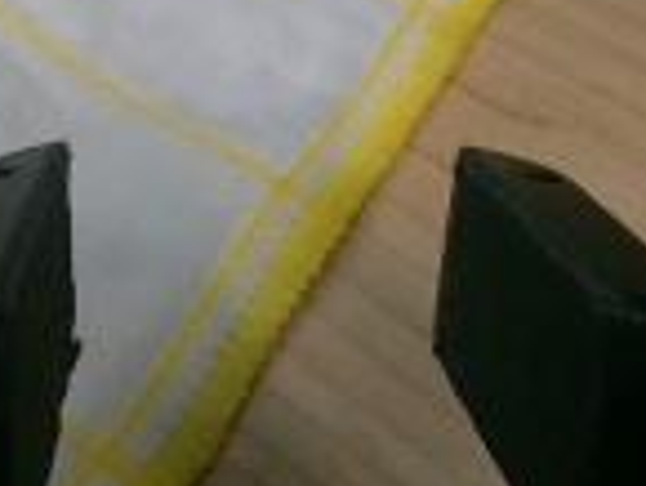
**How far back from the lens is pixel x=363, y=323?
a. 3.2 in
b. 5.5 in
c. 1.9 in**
b

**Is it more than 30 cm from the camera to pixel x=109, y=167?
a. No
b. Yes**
a

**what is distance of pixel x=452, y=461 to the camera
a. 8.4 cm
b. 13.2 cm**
b

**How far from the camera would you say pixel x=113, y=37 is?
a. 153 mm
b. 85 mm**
a

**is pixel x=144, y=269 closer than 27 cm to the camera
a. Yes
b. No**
a

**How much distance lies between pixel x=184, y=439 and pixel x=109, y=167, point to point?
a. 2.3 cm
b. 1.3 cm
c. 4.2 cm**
c

